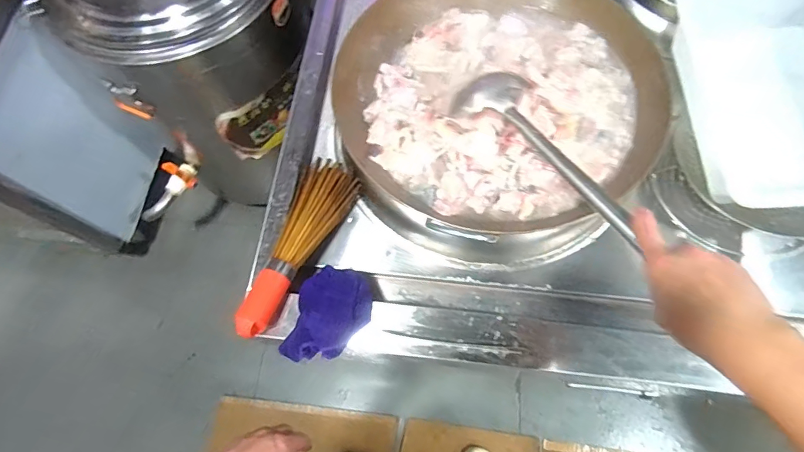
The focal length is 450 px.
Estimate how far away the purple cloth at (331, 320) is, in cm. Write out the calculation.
Edges: (331, 266), (296, 362)
Real size across the view ≈ 14.9 cm
Size in pixels = √((331 − 296)² + (362 − 266)²) = 102 px
Depth = focal length × real size ÷ size in pixels = 450 × 14.9 ÷ 102 = 65.7 cm
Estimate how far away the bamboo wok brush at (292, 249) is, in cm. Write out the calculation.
Edges: (339, 163), (252, 337)
Real size across the view ≈ 30.6 cm
Size in pixels = √((339 − 252)² + (337 − 163)²) = 195 px
Depth = focal length × real size ÷ size in pixels = 450 × 30.6 ÷ 195 = 70.6 cm
